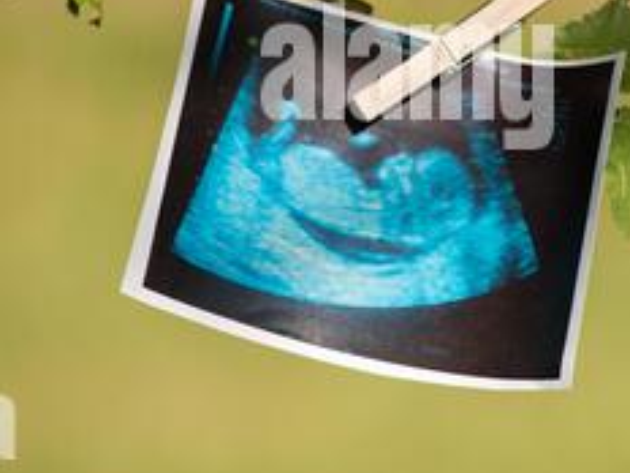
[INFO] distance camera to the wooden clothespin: 871mm
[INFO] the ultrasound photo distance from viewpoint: 878mm
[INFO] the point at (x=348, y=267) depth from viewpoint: 877mm
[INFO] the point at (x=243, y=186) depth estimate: 883mm
